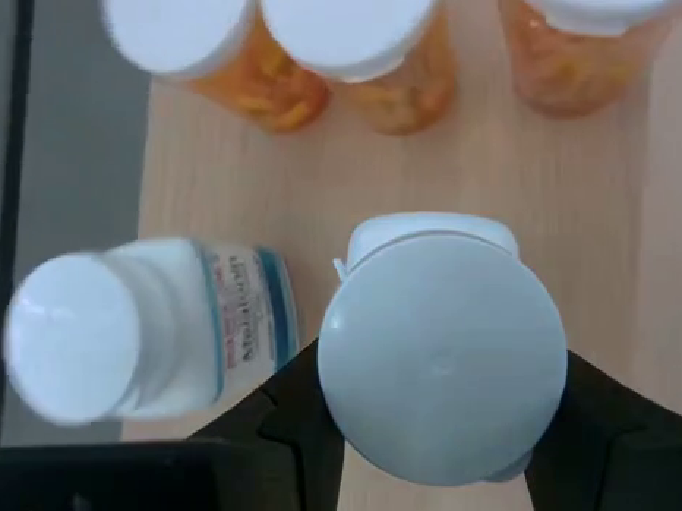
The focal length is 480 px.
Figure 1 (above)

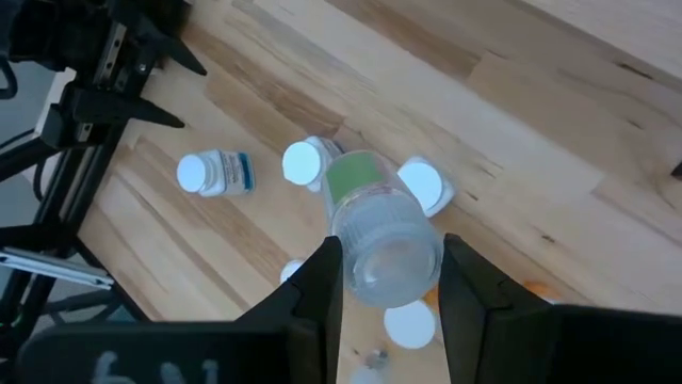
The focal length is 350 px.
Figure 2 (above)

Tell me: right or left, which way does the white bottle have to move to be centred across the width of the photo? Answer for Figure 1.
right
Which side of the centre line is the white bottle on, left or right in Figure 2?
left
